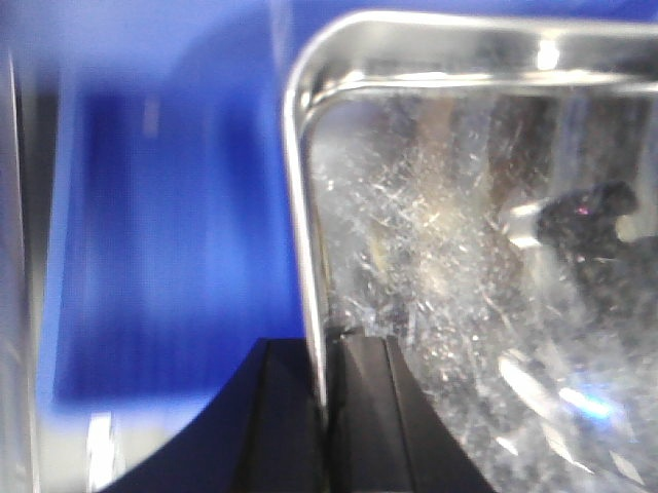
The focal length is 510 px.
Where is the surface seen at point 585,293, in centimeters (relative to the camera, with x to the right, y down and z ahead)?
(8.6, 2.3, 16.4)

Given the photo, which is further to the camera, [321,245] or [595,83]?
[595,83]

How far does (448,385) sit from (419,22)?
102mm

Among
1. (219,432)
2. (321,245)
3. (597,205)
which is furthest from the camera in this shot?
(597,205)

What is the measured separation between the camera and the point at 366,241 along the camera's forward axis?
144mm

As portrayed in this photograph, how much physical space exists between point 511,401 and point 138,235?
2.106ft

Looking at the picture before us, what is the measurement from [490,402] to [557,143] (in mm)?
90

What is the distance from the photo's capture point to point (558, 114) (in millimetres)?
175

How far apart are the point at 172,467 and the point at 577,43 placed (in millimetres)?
170

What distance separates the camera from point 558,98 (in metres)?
0.17

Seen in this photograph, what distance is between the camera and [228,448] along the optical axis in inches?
2.76

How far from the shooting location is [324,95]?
0.499 ft

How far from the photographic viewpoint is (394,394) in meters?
0.09

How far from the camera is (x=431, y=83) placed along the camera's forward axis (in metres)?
0.16

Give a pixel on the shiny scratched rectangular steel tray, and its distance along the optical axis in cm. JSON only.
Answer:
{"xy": [452, 236], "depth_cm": 15.4}

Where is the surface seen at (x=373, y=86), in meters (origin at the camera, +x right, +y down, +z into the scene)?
(0.017, -0.042, 0.156)

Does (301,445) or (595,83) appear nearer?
(301,445)

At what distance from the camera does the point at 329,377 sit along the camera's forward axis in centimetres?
9.2
